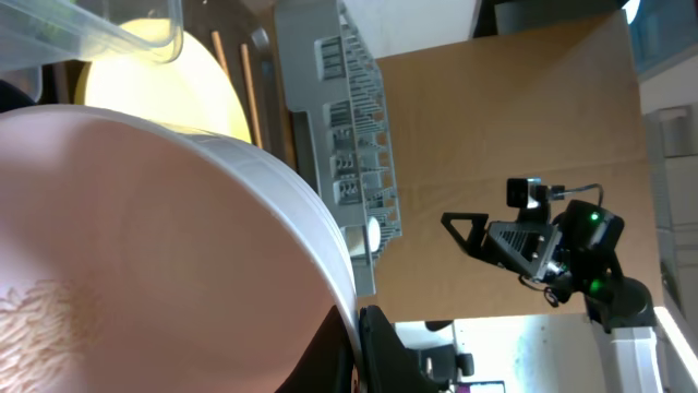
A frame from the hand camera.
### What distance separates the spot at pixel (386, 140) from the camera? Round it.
I'd say 101 cm.

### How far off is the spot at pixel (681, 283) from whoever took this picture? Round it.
Roughly 270 cm from the viewpoint.

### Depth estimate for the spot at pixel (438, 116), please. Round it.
Somewhere near 105 cm.

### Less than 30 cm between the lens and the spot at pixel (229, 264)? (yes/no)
yes

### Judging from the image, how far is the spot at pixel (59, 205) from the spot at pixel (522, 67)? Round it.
Roughly 113 cm in a straight line.

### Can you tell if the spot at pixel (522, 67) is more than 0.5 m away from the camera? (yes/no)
yes

